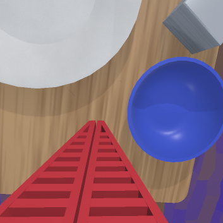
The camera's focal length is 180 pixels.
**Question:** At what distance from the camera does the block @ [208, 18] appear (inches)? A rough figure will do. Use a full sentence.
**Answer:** In this image, the depth of the block @ [208, 18] is roughly 5 in.

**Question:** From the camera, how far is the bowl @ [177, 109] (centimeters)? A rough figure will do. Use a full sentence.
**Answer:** The bowl @ [177, 109] sits 18 cm from the camera.

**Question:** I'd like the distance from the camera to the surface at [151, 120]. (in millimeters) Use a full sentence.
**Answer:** The z-distance from the camera to the surface at [151, 120] is 176 mm.

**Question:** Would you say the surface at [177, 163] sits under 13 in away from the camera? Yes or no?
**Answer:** yes

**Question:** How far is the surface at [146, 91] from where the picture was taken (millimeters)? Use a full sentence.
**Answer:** Relative to the camera, the surface at [146, 91] sits at a depth of 168 mm.

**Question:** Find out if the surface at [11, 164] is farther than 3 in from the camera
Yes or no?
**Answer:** yes

